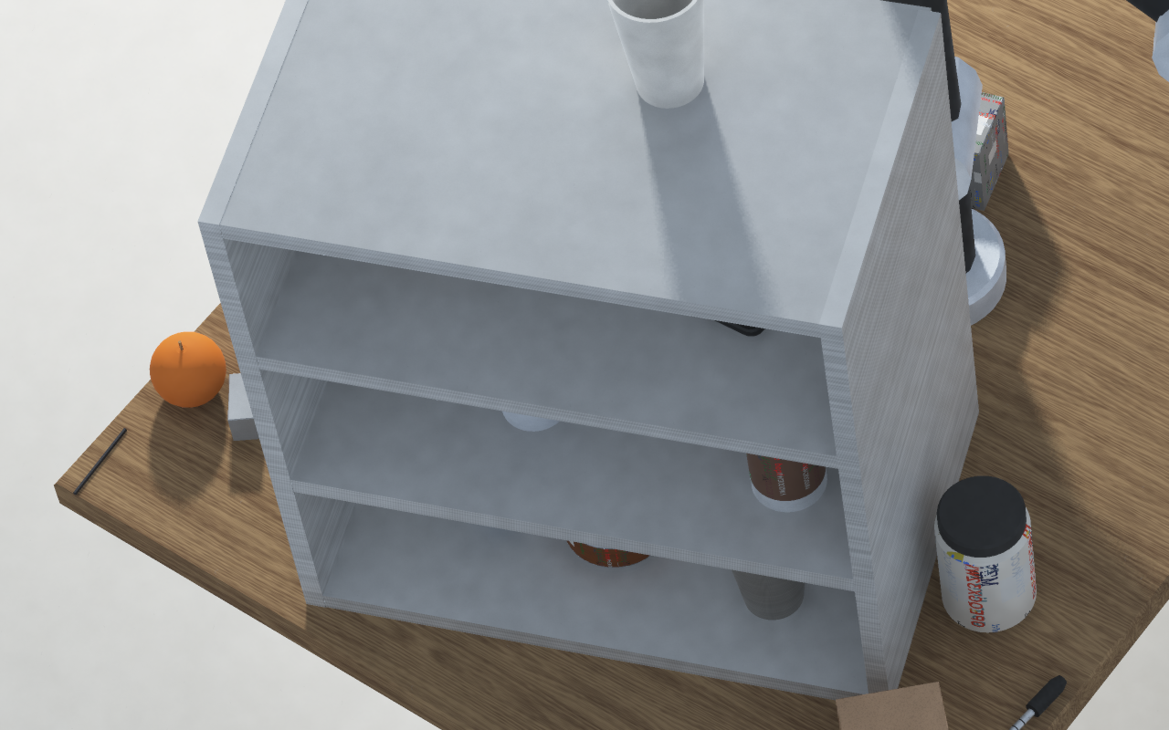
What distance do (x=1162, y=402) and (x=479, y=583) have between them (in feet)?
1.824

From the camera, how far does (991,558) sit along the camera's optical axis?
4.109 metres

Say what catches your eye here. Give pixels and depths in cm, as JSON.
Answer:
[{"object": "jar", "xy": [984, 554], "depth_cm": 410.2}]

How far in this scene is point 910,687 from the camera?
4082 millimetres

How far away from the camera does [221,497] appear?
4.348 m

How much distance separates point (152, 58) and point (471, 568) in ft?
4.840

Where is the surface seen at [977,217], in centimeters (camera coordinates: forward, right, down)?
(438.0, 31.5, -11.8)

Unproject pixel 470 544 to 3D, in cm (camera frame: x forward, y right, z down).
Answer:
(427.5, -8.9, 14.0)

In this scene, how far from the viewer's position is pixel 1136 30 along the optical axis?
451.7 cm

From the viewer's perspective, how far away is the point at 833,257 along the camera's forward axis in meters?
3.793

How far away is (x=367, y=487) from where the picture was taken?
162.20 inches

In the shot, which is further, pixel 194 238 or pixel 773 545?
pixel 194 238

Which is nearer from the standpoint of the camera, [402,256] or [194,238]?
[402,256]

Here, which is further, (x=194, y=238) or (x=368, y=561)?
(x=194, y=238)

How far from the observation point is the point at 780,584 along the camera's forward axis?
415.1 cm

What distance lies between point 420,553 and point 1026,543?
0.487 metres

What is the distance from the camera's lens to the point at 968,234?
170.02 inches

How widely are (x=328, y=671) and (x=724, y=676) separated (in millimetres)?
1024
